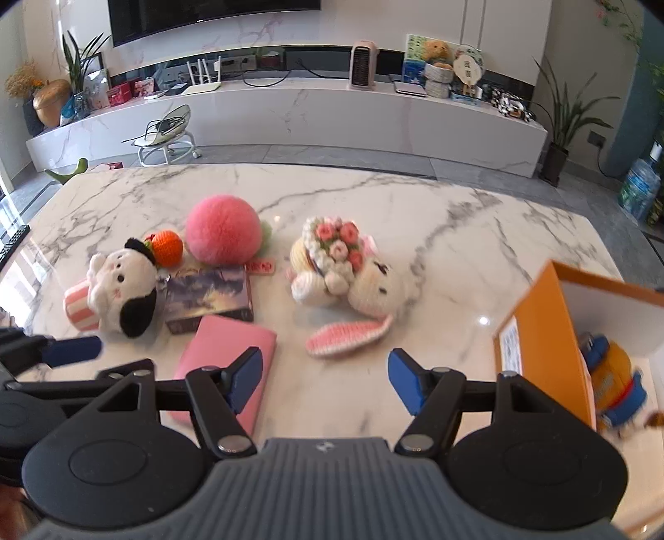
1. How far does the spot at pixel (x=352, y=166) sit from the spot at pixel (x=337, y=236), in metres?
1.153 metres
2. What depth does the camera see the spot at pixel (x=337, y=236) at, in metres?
0.259 metres
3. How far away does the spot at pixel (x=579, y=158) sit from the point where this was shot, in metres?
1.448 metres
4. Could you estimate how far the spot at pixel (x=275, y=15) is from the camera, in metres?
1.113 metres
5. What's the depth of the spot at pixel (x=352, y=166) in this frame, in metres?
1.310 metres
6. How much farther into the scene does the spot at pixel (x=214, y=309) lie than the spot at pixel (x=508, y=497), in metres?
0.236 metres
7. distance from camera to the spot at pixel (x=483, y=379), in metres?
0.256 metres
